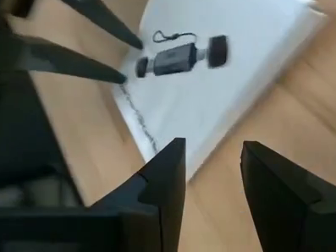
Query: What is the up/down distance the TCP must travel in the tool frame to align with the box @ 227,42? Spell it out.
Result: Up: four centimetres
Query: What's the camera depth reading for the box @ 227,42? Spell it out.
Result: Fourteen centimetres
